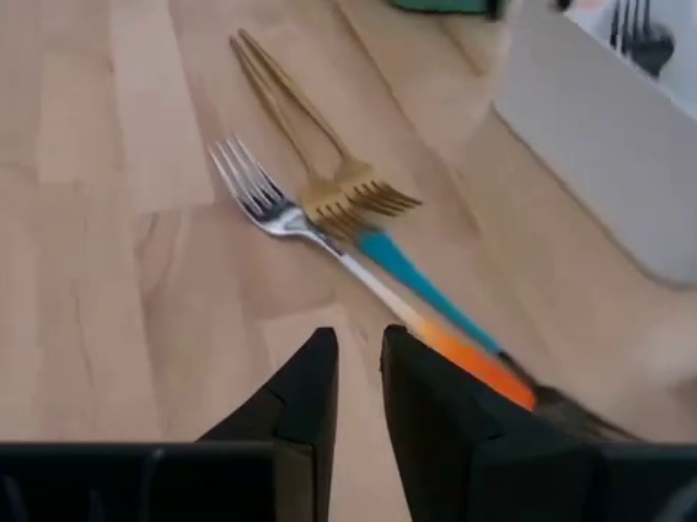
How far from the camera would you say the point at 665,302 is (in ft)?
0.86

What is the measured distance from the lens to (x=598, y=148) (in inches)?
10.66

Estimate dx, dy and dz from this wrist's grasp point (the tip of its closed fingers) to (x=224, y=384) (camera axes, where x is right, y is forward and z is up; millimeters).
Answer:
(-58, 93, -35)

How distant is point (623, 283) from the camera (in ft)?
0.87

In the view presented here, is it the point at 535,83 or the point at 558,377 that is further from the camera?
the point at 535,83

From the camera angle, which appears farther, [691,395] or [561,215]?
[561,215]

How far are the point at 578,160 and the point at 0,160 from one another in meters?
0.34

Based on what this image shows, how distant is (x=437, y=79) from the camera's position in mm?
352

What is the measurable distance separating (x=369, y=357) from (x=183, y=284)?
9.7cm

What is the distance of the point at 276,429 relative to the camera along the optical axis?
0.06 meters

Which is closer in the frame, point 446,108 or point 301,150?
point 301,150

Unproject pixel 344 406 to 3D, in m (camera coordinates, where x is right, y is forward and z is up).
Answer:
(-0.002, 0.205, -0.064)

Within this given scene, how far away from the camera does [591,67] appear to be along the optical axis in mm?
256

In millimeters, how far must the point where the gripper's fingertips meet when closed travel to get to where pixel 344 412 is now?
105

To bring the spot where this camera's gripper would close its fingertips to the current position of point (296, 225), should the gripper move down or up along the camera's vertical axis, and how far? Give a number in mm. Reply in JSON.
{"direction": "up", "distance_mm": 39}

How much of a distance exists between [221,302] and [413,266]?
0.331ft

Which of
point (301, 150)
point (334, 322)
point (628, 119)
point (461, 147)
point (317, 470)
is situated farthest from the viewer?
point (461, 147)

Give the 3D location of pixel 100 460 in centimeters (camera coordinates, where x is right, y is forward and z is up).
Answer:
(-1.8, 3.4, -1.5)

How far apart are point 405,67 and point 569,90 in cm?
12.6

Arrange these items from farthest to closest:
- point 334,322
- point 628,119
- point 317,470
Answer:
point 628,119
point 334,322
point 317,470

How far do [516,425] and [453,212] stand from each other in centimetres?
22.4

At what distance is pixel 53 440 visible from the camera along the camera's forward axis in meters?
0.18

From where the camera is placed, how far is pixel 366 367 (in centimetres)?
21.6

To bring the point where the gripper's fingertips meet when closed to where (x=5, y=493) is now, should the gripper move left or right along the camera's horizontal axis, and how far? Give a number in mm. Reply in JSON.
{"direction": "left", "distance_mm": 30}

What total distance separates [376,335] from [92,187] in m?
0.17

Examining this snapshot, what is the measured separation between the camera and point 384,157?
0.975 ft

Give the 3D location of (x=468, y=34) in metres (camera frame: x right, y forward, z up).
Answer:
(0.098, 0.393, 0.187)
